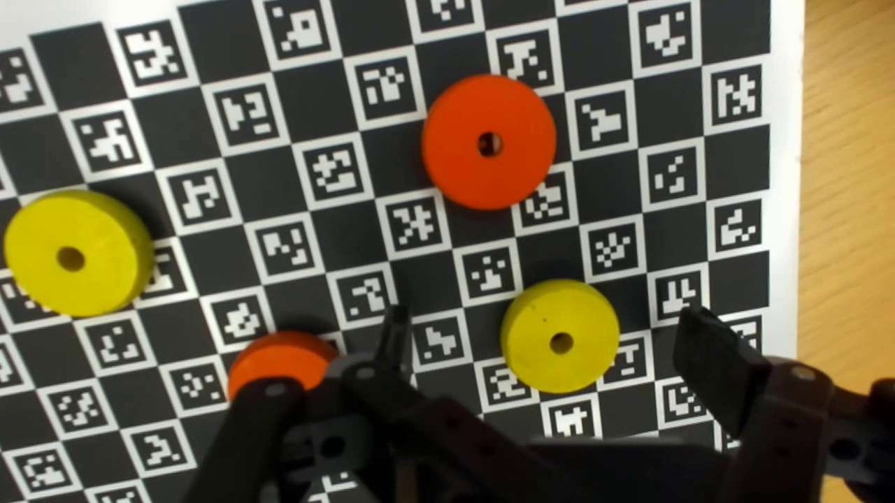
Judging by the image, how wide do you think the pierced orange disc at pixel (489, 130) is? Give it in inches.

1.4 inches

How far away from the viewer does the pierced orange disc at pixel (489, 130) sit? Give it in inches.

5.5 inches

